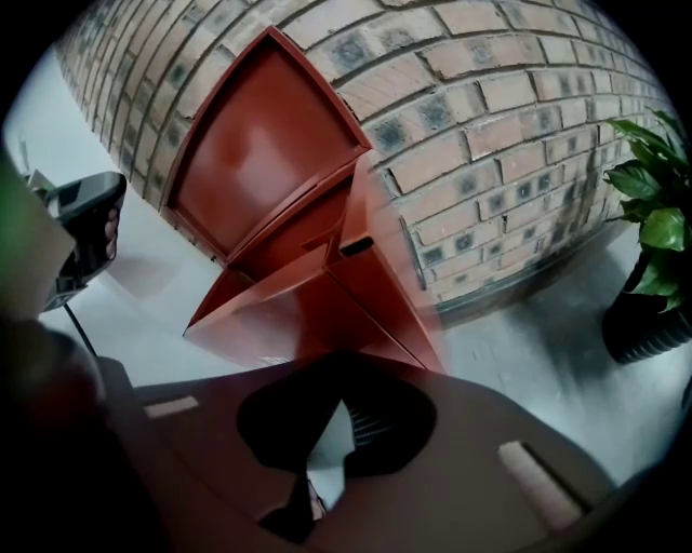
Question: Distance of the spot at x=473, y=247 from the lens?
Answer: Approx. 309 millimeters.

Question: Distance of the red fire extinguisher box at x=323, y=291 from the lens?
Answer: Approx. 59 millimeters.

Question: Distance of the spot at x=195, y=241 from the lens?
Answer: Approx. 305 millimeters.

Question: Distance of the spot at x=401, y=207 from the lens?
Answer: Approx. 259 millimeters.

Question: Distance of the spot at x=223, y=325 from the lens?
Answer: Approx. 113 millimeters.

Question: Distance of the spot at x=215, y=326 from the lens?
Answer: Approx. 119 millimeters.

